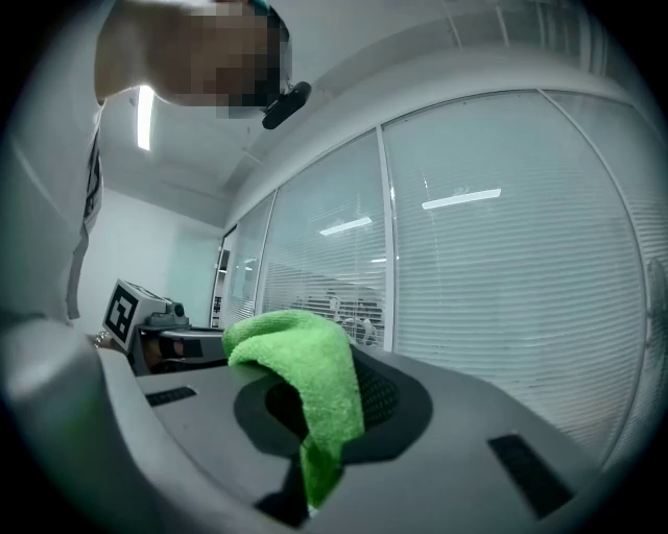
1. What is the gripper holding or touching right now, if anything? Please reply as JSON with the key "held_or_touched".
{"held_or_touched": "a fuzzy green cloth"}
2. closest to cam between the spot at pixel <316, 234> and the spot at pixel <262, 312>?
spot at pixel <316, 234>
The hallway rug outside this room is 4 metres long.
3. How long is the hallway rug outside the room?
The hallway rug is 4 metres long.
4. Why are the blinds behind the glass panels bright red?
They aren't red; they're whitish-grey.
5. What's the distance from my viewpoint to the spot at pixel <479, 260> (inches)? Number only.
16.0
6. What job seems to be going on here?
Someone seems to be using a hand-held gripper to handle a cloth, perhaps to wipe or fold it.
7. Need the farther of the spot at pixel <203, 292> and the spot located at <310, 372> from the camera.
spot at pixel <203, 292>
